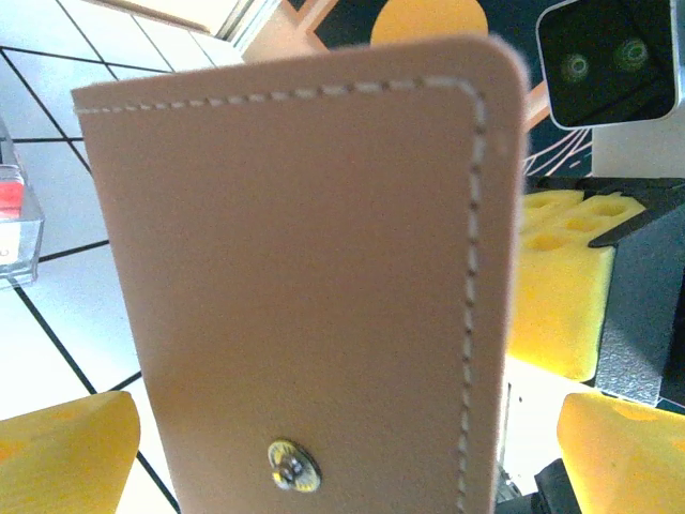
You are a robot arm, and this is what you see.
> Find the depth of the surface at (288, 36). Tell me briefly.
71.8 cm, roughly.
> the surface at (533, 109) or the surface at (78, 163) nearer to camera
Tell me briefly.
Closer: the surface at (78, 163)
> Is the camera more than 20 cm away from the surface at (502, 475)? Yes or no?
Yes
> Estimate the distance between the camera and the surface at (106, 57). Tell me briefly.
Maybe 44.9 cm.
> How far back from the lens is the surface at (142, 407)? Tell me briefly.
Estimated at 27.2 cm.
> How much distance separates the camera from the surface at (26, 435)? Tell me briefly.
Estimated at 7.0 cm.
